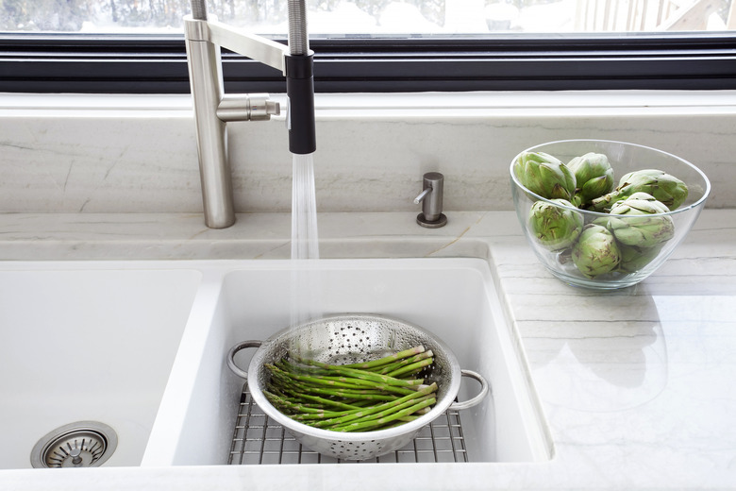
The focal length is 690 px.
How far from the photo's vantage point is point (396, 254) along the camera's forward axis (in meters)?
1.11

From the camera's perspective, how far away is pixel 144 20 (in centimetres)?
127

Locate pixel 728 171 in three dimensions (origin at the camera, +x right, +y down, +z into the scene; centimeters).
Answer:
(61, -12, 117)

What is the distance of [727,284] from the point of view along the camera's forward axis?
0.97m

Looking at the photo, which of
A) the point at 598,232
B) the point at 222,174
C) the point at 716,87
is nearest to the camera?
the point at 598,232

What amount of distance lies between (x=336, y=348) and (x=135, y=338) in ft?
1.07

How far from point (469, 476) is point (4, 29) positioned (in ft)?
3.80

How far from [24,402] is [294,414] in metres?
0.46

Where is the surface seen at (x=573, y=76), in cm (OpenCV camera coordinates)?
(38, -31, 128)

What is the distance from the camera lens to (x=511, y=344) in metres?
0.91

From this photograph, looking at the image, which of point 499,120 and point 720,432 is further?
point 499,120

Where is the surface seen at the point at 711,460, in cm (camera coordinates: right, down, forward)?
(34, 21, 69)

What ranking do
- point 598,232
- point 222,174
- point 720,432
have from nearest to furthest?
point 720,432 → point 598,232 → point 222,174

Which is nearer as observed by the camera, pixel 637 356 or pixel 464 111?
pixel 637 356

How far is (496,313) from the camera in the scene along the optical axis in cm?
98

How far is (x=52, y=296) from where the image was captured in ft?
3.55

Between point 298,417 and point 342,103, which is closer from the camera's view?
point 298,417

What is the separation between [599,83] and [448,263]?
49 centimetres

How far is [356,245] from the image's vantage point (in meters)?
1.10

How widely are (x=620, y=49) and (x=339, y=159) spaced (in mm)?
594

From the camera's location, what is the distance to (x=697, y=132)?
3.76 ft

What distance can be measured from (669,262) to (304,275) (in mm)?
546

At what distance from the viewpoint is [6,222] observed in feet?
3.73
